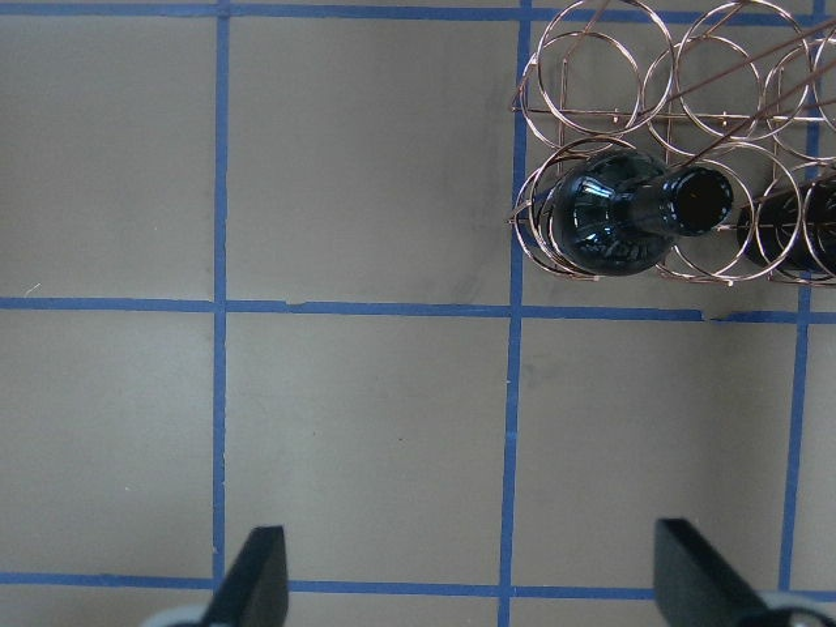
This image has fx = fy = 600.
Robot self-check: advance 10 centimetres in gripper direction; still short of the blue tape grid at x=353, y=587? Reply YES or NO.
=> YES
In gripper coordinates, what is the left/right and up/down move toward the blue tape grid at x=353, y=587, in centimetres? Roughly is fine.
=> 7 centimetres to the left, 21 centimetres down
